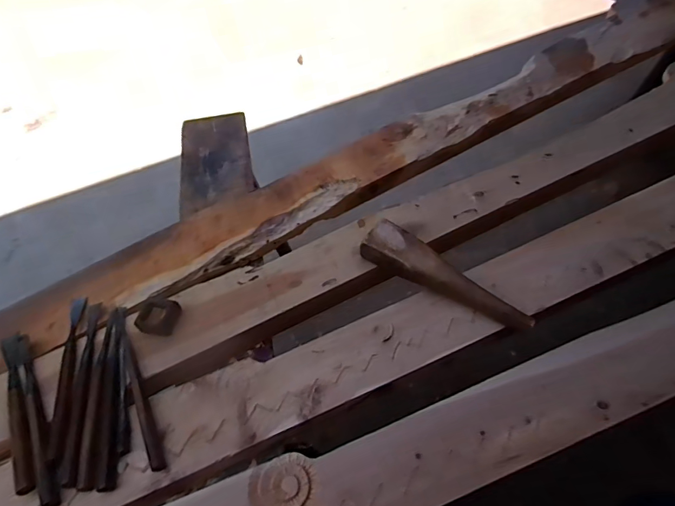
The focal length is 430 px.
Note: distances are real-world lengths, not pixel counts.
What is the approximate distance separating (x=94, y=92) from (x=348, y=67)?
128.4cm

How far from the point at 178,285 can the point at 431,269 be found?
16.18 inches

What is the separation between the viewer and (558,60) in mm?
1015

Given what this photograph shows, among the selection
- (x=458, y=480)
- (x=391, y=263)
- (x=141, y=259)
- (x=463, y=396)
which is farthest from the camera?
(x=141, y=259)

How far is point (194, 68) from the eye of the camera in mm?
2337

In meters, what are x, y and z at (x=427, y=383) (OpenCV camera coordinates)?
(0.257, 0.371, 1.199)

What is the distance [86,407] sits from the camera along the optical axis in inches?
23.14

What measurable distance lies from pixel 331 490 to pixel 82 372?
0.385m

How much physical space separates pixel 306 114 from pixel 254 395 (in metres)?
1.652

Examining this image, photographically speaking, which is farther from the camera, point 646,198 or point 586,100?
point 586,100

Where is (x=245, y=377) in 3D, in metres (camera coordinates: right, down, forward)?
(-0.129, 0.176, 0.612)

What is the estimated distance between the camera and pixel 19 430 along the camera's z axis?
1.868ft

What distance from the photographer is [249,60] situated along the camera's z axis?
2303mm

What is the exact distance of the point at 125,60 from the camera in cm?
239.9

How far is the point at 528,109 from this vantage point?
0.957 m

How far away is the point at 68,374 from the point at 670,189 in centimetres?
111.8

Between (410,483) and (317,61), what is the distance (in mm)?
2110

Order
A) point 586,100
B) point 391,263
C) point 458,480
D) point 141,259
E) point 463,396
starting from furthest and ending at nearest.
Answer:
point 586,100 > point 141,259 > point 391,263 > point 463,396 > point 458,480

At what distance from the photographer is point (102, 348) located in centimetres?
64.3

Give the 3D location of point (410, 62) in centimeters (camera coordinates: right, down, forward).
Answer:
(36.9, -96.2, 214.3)

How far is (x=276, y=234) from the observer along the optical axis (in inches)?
30.83

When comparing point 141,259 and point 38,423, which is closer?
point 38,423

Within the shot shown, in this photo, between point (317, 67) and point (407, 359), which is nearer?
point (407, 359)
